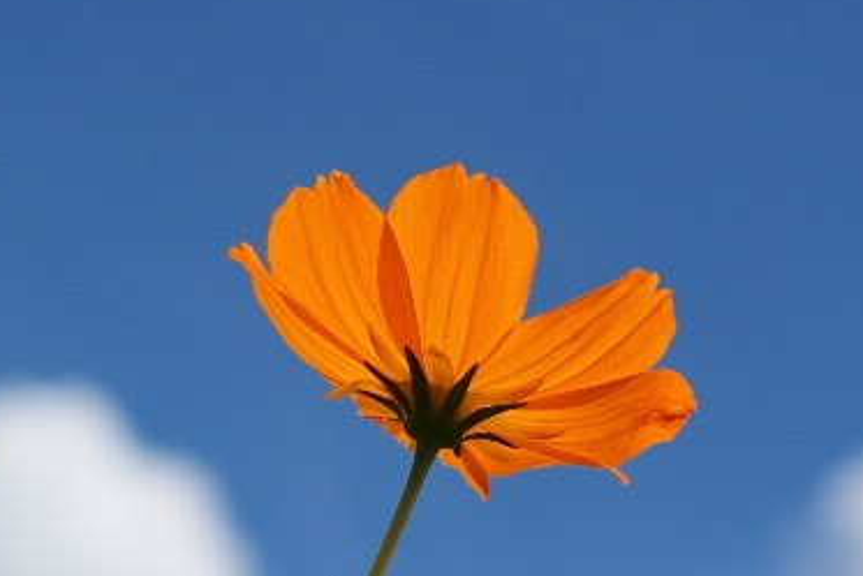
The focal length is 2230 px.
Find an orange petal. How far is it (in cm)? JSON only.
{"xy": [591, 424], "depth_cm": 26.1}
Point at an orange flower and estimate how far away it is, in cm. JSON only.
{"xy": [468, 329], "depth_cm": 26.6}
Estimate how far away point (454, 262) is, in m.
0.268
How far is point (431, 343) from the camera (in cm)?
26.5
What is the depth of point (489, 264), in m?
0.269
